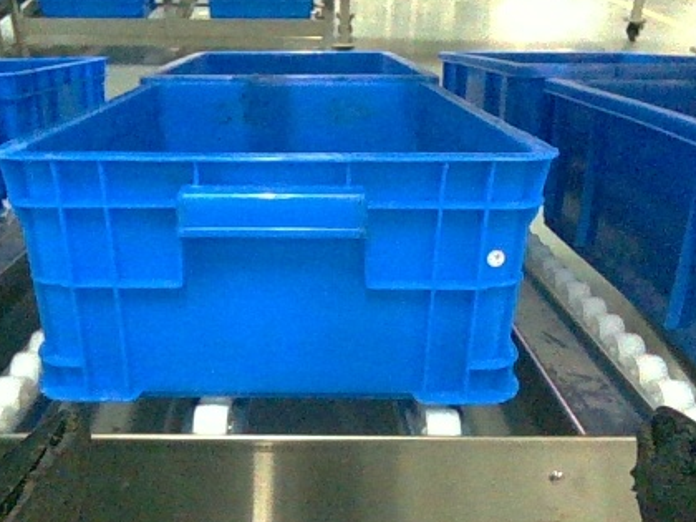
which is deeper the blue crate near x=277, y=237 or the surface at x=663, y=363
It would be the surface at x=663, y=363.

which is deeper the surface at x=668, y=201 or the surface at x=605, y=403
It would be the surface at x=668, y=201.

which is deeper the surface at x=261, y=406 or the surface at x=552, y=464
It would be the surface at x=261, y=406.

which is deeper the rollers near x=211, y=416 or the surface at x=47, y=459
It would be the rollers near x=211, y=416.

How far is the surface at x=474, y=251 from me, looking through this camera?
It's 39.3 centimeters away.

How far is the surface at x=474, y=251 to the rollers near x=211, y=416?
The distance is about 19.4 centimeters.

